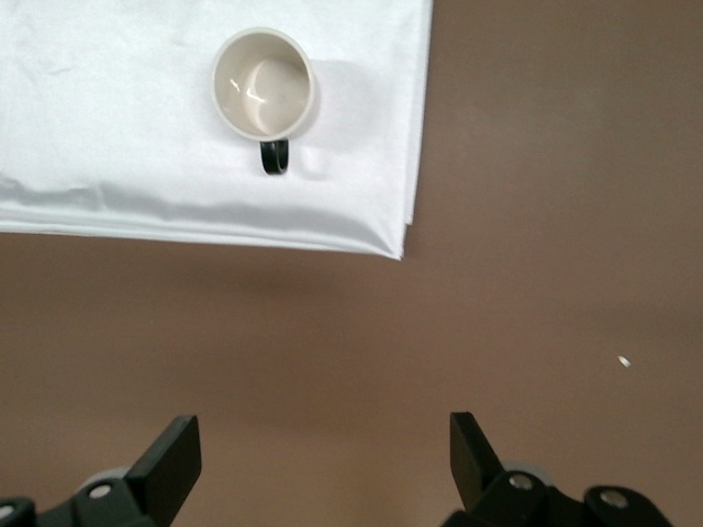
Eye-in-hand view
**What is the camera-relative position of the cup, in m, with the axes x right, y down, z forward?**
-0.099, -0.208, 0.455

